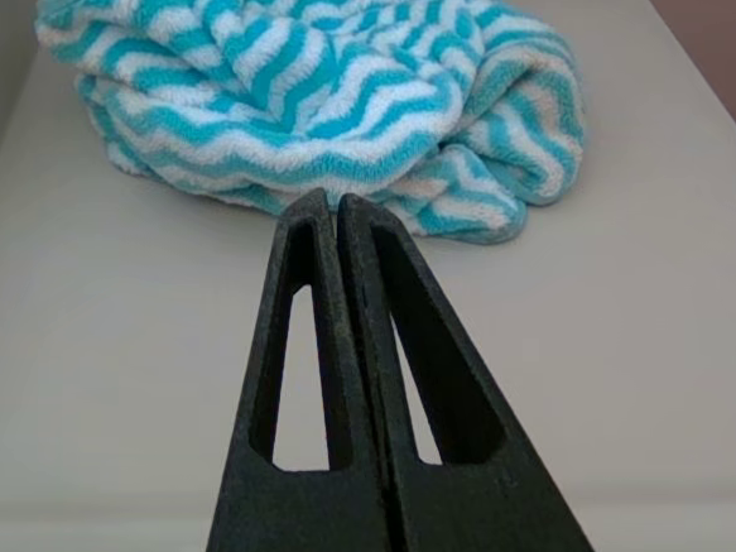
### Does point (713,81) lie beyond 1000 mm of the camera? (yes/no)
No.

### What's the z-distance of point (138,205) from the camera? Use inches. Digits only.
14.6

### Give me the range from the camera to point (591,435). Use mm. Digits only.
299

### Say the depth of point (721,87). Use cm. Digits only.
67.1

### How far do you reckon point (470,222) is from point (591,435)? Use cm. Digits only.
9.7

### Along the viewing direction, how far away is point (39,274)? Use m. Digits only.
0.340

